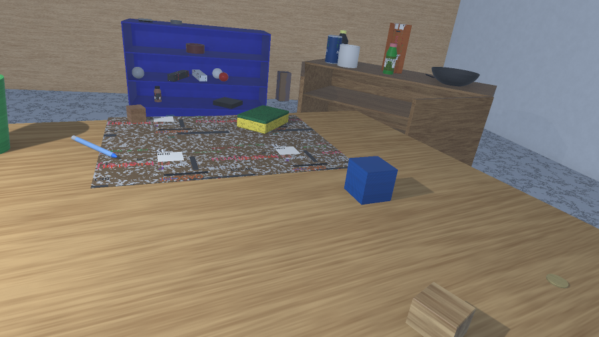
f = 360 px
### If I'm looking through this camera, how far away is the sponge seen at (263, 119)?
71.8cm

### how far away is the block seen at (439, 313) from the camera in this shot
28.6cm

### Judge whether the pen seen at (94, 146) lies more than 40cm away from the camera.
yes

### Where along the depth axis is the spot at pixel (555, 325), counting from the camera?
32.6cm

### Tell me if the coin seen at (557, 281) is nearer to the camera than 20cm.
no

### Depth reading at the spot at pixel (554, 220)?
51.0cm

